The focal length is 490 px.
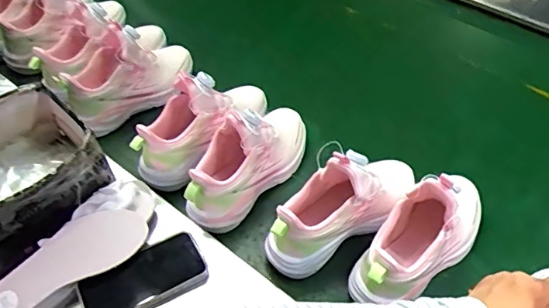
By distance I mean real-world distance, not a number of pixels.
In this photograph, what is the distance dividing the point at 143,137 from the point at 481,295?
45.9cm

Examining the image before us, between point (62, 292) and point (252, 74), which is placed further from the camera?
point (252, 74)

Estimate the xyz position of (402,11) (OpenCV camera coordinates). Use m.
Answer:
(0.275, -0.306, 1.045)

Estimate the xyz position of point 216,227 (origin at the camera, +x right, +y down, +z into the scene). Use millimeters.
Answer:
(-80, 103, 678)

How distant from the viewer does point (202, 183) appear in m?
0.628

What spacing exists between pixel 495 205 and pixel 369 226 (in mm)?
209

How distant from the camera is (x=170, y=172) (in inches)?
28.48

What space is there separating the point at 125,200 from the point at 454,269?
45.1 centimetres

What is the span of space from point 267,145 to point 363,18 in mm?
480

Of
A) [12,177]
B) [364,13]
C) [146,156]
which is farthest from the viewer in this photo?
[364,13]

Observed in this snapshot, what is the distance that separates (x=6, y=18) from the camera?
2.800 feet

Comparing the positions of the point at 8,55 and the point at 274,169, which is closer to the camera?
the point at 274,169

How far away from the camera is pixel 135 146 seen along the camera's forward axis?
669mm

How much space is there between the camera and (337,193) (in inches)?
28.00

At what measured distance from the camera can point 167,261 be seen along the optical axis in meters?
0.606

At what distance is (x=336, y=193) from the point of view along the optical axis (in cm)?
71.1

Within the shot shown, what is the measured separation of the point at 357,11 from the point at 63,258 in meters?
0.760

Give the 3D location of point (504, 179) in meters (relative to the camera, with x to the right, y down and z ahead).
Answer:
(0.357, 0.039, 0.758)

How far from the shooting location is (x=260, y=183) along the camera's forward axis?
0.699 meters

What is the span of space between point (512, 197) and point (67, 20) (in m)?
0.783

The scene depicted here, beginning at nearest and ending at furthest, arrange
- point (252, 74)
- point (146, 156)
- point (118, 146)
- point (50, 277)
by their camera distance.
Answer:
point (50, 277), point (146, 156), point (118, 146), point (252, 74)

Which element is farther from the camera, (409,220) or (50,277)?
(409,220)

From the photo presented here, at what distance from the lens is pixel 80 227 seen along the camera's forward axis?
0.605 metres
